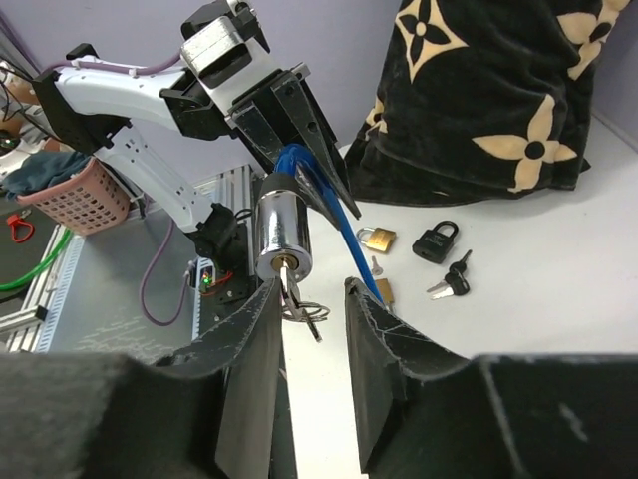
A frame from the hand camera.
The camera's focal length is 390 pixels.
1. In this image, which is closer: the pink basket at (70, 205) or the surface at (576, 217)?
surface at (576, 217)
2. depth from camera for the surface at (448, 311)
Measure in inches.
24
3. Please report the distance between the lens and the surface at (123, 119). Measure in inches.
22
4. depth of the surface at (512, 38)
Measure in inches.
22
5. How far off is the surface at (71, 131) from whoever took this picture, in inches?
21
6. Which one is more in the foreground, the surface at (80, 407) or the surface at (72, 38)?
surface at (80, 407)
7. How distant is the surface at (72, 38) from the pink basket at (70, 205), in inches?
14
